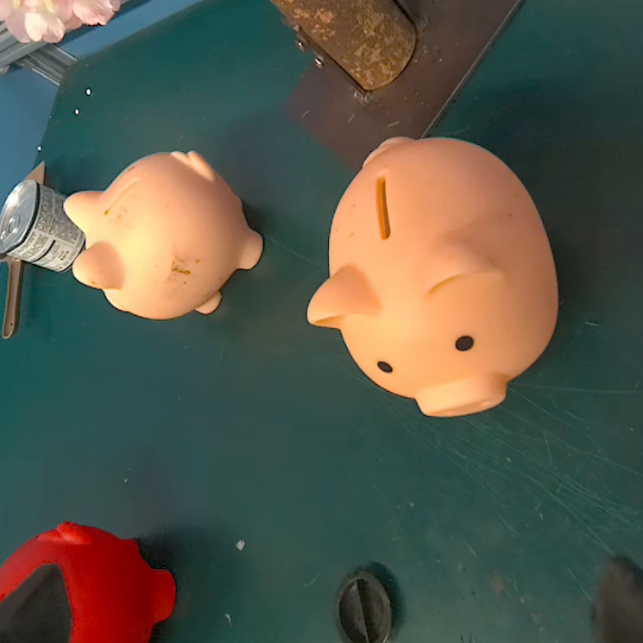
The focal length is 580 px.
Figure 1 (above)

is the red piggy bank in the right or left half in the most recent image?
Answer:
left
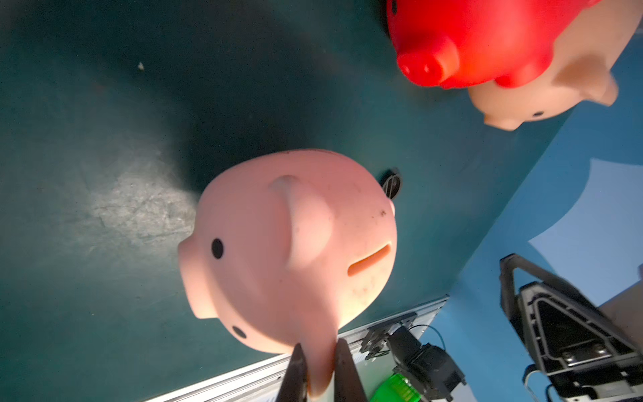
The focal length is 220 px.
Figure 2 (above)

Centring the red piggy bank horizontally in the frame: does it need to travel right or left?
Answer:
left
